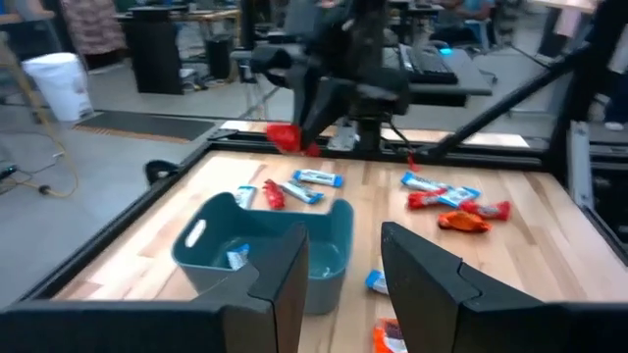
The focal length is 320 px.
To line up with the teal-blue basket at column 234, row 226, the gripper must shift left.
Projected onto the approach axis, the distance from the fingertips to the teal-blue basket comes to 31.6 cm.
